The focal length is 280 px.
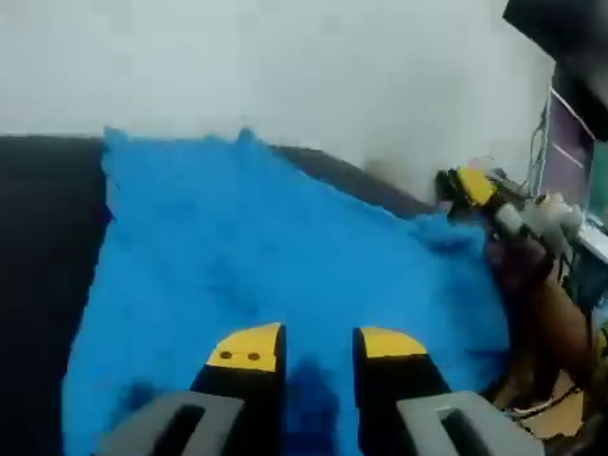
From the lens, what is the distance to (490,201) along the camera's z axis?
0.259 m

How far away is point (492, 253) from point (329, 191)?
267mm

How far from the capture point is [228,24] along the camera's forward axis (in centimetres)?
51.0

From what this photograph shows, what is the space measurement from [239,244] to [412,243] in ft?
0.728

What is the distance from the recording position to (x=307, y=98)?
0.722 meters

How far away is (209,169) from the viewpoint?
16.79 inches

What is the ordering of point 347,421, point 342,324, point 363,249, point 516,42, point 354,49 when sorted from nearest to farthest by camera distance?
point 347,421
point 342,324
point 363,249
point 354,49
point 516,42

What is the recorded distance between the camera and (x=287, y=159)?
0.634 m

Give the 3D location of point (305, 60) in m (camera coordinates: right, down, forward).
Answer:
(-0.002, -0.451, 0.655)

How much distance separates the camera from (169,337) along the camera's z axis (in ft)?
0.487

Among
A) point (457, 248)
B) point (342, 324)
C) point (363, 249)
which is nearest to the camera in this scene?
point (342, 324)

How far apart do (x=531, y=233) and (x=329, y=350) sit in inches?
10.63

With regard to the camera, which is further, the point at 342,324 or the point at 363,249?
the point at 363,249

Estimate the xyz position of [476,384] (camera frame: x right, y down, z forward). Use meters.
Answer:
(0.131, 0.129, 0.162)

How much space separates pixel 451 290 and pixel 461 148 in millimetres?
1254

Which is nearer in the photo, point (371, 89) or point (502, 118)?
point (371, 89)

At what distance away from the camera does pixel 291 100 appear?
70.3 centimetres

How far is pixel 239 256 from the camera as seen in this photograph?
0.812 ft

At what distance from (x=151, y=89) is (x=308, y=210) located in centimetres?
48.3

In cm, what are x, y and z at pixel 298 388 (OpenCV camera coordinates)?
(-0.5, 9.5, 14.5)

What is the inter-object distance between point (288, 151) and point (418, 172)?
0.695m

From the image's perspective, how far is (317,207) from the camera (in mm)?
386

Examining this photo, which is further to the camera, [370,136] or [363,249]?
[370,136]
